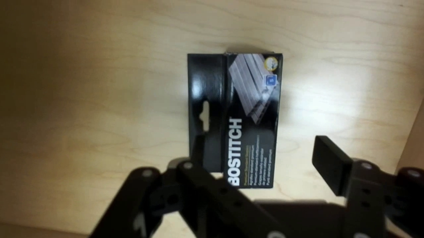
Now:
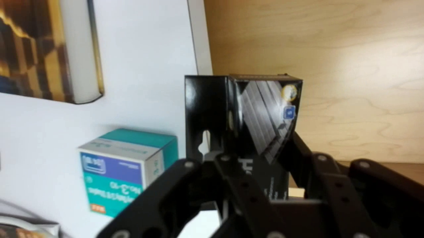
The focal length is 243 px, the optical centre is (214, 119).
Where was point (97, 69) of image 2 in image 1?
out of view
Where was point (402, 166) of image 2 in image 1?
out of view
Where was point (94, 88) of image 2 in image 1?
out of view
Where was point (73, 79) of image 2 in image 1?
out of view
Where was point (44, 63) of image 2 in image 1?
out of view
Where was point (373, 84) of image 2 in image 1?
[287, 165]
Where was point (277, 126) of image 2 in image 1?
moved
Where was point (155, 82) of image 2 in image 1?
out of view
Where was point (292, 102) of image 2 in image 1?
moved
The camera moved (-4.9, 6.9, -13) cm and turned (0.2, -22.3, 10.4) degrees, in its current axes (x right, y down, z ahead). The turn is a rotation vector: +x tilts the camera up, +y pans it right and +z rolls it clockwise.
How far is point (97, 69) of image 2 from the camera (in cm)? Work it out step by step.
Same point in image 1: out of view, so can't triangulate
Estimated depth ≈ 26.6 cm
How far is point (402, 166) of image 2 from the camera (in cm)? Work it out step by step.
Same point in image 1: out of view, so can't triangulate
Estimated depth ≈ 32.7 cm
